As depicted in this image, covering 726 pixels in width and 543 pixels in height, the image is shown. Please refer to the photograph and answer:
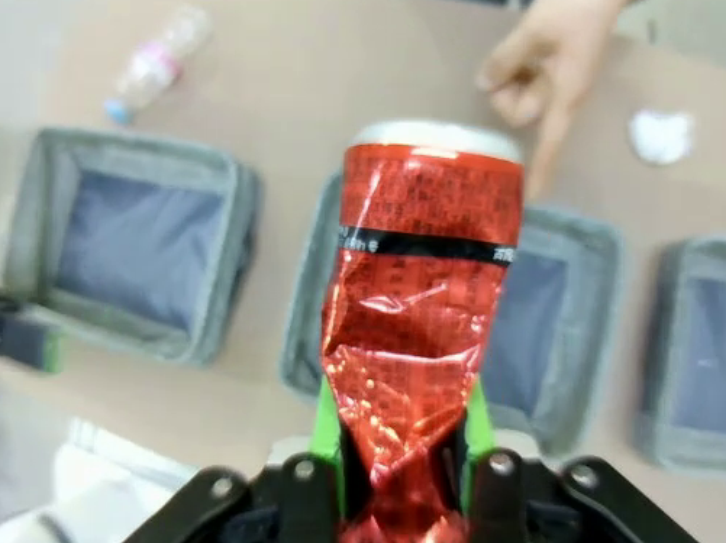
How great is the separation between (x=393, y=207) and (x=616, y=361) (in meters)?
0.460

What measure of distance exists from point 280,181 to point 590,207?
1.100 feet

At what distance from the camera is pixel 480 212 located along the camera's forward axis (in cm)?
13.0

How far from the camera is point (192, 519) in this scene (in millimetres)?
100

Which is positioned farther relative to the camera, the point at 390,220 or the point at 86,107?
the point at 86,107

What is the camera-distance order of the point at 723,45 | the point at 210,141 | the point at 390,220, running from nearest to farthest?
the point at 390,220, the point at 210,141, the point at 723,45

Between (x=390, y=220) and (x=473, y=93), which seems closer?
(x=390, y=220)

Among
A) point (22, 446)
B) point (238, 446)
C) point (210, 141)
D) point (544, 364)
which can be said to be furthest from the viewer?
point (22, 446)

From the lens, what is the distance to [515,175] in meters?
0.132

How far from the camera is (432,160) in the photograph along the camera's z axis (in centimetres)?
12.6

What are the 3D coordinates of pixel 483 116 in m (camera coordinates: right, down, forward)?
(0.131, -0.168, 0.553)

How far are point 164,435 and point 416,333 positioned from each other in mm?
516

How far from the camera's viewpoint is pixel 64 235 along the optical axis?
23.73 inches

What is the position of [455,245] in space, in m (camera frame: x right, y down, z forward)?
(0.023, -0.006, 0.131)

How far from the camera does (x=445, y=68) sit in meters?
0.566

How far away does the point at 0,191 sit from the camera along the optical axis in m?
1.655

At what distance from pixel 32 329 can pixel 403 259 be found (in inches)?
7.39

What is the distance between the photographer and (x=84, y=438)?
769 mm

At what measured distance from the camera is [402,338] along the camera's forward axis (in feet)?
0.444

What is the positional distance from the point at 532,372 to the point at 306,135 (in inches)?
13.78

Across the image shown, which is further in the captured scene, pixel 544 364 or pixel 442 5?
pixel 442 5

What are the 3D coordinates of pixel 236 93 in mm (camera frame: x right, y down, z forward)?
(-150, -212, 600)

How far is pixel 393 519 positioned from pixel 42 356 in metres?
0.182
